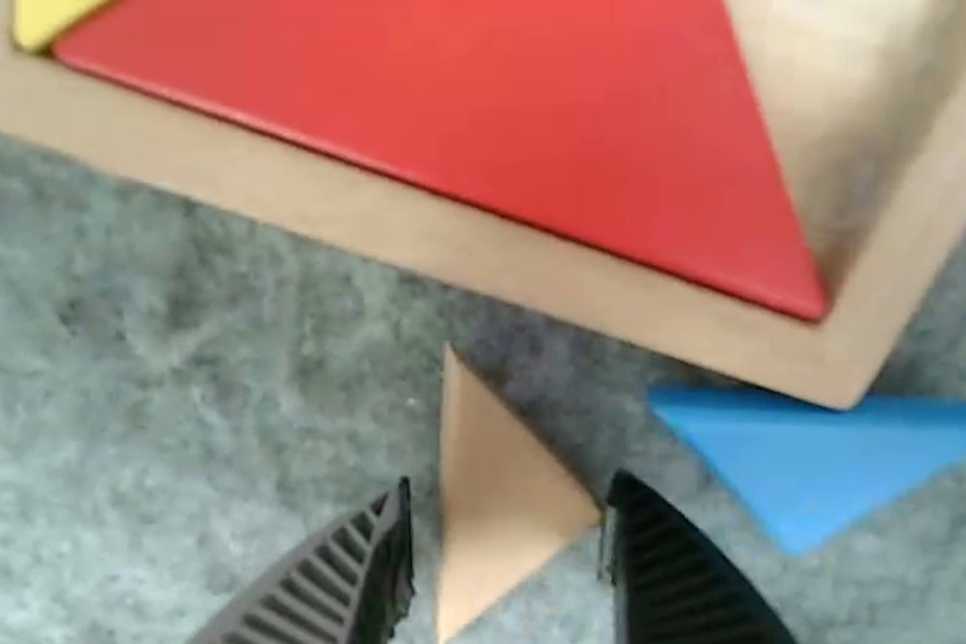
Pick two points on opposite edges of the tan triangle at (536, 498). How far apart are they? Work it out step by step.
Actual span ≈ 2.3 cm
Endpoints: (439, 495), (592, 500)
Apparent span = √((592 - 439)² + (500 - 495)²) = 153 px
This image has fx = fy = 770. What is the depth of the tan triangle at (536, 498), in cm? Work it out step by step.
Depth = focal length · actual span / apparent span = 770 · 2.3 / 153 = 11.6 cm
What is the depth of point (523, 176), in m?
0.093
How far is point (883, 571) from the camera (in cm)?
13.1
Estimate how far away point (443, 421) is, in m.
0.112
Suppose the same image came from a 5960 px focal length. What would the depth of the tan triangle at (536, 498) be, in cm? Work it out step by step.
Depth = focal length · actual span / apparent span = 5960 · 2.3 / 153 = 89.6 cm
